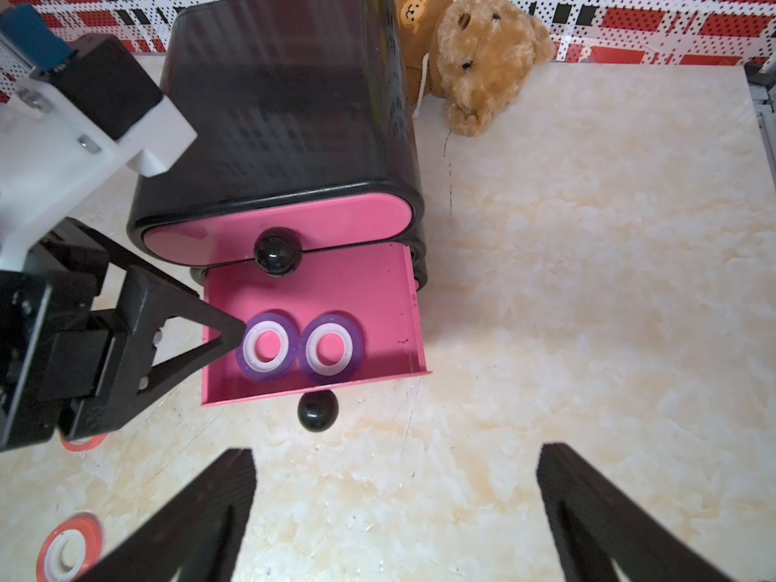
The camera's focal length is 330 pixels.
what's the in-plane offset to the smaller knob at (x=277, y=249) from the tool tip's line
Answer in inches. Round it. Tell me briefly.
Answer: Just 3in left and 1in up.
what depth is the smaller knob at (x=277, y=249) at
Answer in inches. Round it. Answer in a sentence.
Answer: Its depth is about 8in.
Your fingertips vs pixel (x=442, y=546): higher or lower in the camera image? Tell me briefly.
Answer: In the camera image, the fingertips appear higher than pixel (x=442, y=546).
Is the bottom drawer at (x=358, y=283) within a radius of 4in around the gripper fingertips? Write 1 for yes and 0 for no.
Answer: 0
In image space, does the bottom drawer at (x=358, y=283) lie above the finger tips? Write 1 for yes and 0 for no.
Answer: 1.
